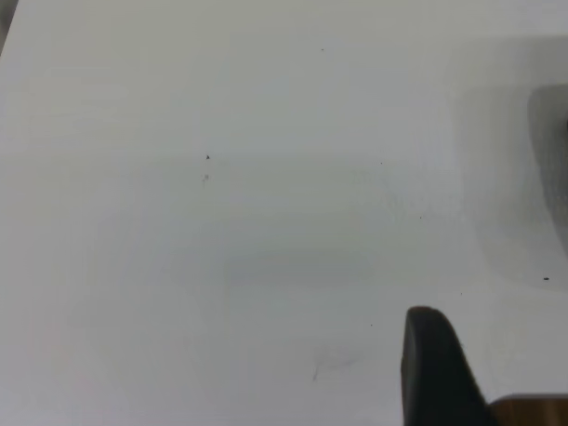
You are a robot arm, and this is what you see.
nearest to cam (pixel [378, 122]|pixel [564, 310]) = pixel [564, 310]
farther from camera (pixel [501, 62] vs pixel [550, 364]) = pixel [501, 62]
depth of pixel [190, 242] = 47.8 centimeters
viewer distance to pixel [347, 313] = 44.6 centimeters
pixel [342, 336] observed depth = 43.8 centimeters
